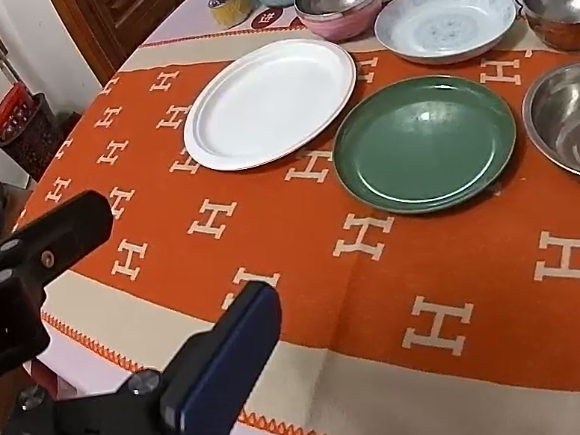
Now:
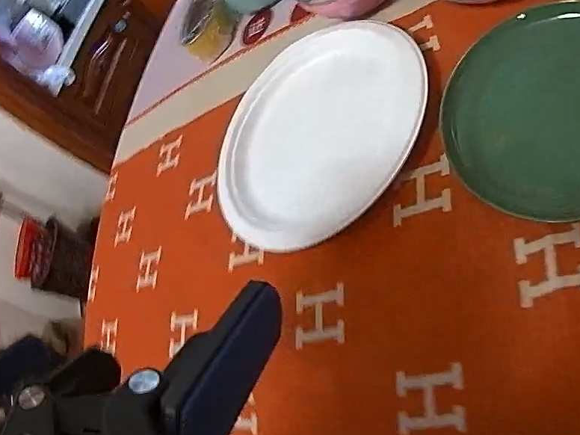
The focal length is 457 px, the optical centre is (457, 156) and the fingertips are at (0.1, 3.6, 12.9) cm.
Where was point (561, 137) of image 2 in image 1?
[408, 161]
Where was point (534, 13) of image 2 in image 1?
[436, 79]
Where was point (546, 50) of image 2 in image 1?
[428, 105]
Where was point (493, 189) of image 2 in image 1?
[349, 176]
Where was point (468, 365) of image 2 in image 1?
[283, 278]
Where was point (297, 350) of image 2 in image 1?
[188, 234]
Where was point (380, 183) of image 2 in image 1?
[286, 148]
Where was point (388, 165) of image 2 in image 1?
[297, 140]
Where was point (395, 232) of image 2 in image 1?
[283, 183]
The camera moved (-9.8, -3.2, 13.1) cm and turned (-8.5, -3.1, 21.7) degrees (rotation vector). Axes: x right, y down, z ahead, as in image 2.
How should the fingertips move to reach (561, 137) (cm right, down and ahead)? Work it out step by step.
Match in image 1: (408, 161)
Lens distortion: small
Corrected for the turn = (408, 161) rotated by (8.5, 3.1, -21.7) degrees = (425, 108)
Shift in x = 425 - 561 = -136 px
Pixels from centre = 425 - 457 = -32 px
Depth = (focal length × move right - pixels from centre × move ahead) / shift = (457 × (-9.8) - (-32) × 13.1) / (-136) = (-4478.6 - (-419.2)) / (-136) = -4059.4 / (-136) = 29.8 cm
Right of the camera = (x - centre x) × depth / focal length = (561 - 457) × 29.8 / 457 = 6.8 cm
Down from the camera = (y - centre y) × depth / focal length = (137 - 156) × 29.8 / 457 = -1.2 cm
Offset = (right, down, depth) - fingertips = (6.8, -1.2, 29.8) - (0.1, 3.6, 12.9) = (6.7, -4.8, 16.9) cm
Between the fingers? no
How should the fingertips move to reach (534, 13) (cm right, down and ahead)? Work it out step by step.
Match in image 1: (436, 79)
Lens distortion: small
Corrected for the turn = (436, 79) rotated by (8.5, 3.1, -21.7) degrees = (419, 18)
Shift in x = 419 - 534 = -115 px
Pixels from centre = 419 - 457 = -38 px
Depth = (focal length × move right - pixels from centre × move ahead) / shift = (457 × (-9.8) - (-38) × 13.1) / (-115) = (-4478.6 - (-497.8)) / (-115) = -3980.8 / (-115) = 34.6 cm
Right of the camera ≈ 6.1 cm
Down from the camera ≈ -11.3 cm
Offset = (right, down, depth) - fingertips = (6.1, -11.3, 34.6) - (0.1, 3.6, 12.9) = (6.0, -14.9, 21.7) cm
Between the fingers? no
